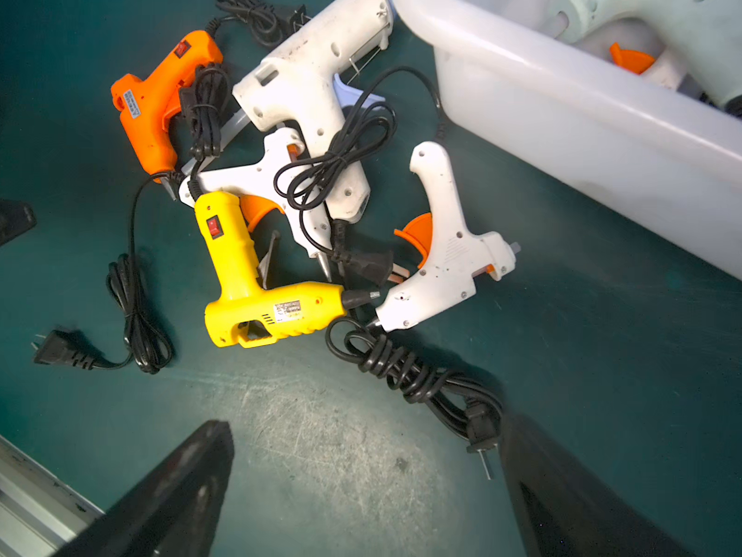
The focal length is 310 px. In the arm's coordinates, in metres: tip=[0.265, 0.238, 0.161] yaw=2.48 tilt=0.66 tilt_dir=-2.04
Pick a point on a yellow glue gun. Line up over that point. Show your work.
Yellow glue gun: pixel (293, 310)
Where the gripper would land: (393, 382)
Gap right in the image ~ -0.071 m
Gap up in the image ~ 0.046 m
Image right, in the arm's axes = (cos(yaw), sin(yaw)) = (cos(2.48), sin(2.48)) = (-0.789, 0.614)
Image up, in the arm's axes = (-sin(yaw), cos(yaw)) = (-0.614, -0.789)
Move = gap right * image right + gap up * image up = -0.071 * (-0.789, 0.614) + 0.046 * (-0.614, -0.789) = (0.028, -0.080) m
New position = tip + move = (0.265, 0.238) + (0.028, -0.080) = (0.293, 0.158) m
Distance to move = sqrt(0.028**2 + (-0.080)**2) = 0.085 m
Lined up before the move (within 0.02 m)? 0.085 >= 0.02, so no
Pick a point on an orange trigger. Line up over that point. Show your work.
Orange trigger: pixel (417, 230)
Where the gripper would land: (393, 382)
Gap right in the image ~ 0.019 m
Gap up in the image ~ 0.104 m
Image right, in the arm's axes = (cos(yaw), sin(yaw)) = (cos(2.48), sin(2.48)) = (-0.789, 0.614)
Image up, in the arm's axes = (-sin(yaw), cos(yaw)) = (-0.614, -0.789)
Move = gap right * image right + gap up * image up = 0.019 * (-0.789, 0.614) + 0.104 * (-0.614, -0.789) = (-0.079, -0.070) m
New position = tip + move = (0.265, 0.238) + (-0.079, -0.070) = (0.186, 0.168) m
Distance to move = sqrt((-0.079)**2 + (-0.070)**2) = 0.106 m
Lined up before the move (within 0.02 m)? 0.106 >= 0.02, so no
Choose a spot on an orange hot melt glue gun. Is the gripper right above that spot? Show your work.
Orange hot melt glue gun: pixel (148, 103)
Where the gripper would land: (393, 382)
Gap right in the image ~ -0.213 m
Gap up in the image ~ 0.215 m
Image right, in the arm's axes = (cos(yaw), sin(yaw)) = (cos(2.48), sin(2.48)) = (-0.789, 0.614)
Image up, in the arm's axes = (-sin(yaw), cos(yaw)) = (-0.614, -0.789)
Move = gap right * image right + gap up * image up = -0.213 * (-0.789, 0.614) + 0.215 * (-0.614, -0.789) = (0.036, -0.300) m
New position = tip + move = (0.265, 0.238) + (0.036, -0.300) = (0.301, -0.062) m
Distance to move = sqrt(0.036**2 + (-0.300)**2) = 0.302 m
Lined up (within 0.02 m)? 0.302 >= 0.02, so no
